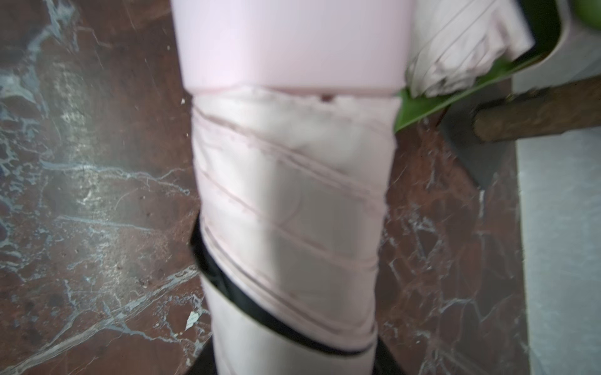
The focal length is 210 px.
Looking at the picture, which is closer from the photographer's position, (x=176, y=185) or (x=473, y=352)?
(x=176, y=185)

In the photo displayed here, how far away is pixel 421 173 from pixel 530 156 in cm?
27.8

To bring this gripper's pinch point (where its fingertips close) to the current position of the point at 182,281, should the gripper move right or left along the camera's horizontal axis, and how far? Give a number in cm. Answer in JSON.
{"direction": "left", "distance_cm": 10.6}

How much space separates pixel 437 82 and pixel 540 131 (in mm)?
236

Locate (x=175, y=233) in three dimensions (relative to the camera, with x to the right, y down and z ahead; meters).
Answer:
(-0.110, 0.039, 0.197)

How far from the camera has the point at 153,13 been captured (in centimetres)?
18.6

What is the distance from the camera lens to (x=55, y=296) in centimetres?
16.9

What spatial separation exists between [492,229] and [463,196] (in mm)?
97

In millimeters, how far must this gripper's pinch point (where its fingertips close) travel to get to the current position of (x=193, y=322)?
163

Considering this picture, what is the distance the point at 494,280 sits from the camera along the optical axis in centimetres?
37.0

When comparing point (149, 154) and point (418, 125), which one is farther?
point (418, 125)

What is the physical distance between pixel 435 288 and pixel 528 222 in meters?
0.277

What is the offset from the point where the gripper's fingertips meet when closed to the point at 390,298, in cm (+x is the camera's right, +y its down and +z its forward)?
(13.3, 9.0, 19.5)

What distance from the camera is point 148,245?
0.624 ft

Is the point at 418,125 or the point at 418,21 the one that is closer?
the point at 418,21

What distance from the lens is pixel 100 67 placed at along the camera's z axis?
0.574 feet

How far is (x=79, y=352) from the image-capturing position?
17.5 cm

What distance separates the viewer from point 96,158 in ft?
0.577

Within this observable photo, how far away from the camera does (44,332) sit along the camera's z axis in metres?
0.168

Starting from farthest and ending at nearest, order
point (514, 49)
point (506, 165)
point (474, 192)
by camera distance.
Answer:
point (506, 165)
point (474, 192)
point (514, 49)

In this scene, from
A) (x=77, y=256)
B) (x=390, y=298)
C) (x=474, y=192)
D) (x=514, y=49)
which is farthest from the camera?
(x=474, y=192)

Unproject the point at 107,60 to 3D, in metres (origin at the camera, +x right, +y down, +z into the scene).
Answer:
(-0.156, -0.100, 0.176)

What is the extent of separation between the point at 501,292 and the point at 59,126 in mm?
638

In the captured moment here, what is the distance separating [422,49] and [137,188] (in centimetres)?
25.4

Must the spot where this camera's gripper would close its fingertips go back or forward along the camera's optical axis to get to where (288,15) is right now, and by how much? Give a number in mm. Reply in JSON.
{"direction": "back", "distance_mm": 54}

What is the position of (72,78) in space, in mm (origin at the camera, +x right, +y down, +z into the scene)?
(-178, -83, 169)

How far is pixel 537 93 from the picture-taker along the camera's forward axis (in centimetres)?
26.4
